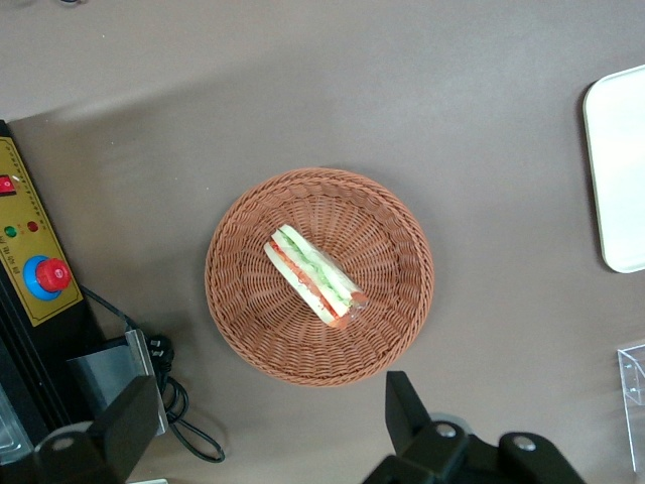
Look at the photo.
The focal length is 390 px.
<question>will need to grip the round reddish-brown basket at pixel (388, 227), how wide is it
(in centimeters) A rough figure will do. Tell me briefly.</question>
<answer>The true width of the round reddish-brown basket at pixel (388, 227) is 29 cm.</answer>
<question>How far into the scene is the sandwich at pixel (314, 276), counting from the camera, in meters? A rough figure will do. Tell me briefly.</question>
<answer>In this image, the depth of the sandwich at pixel (314, 276) is roughly 0.45 m.</answer>
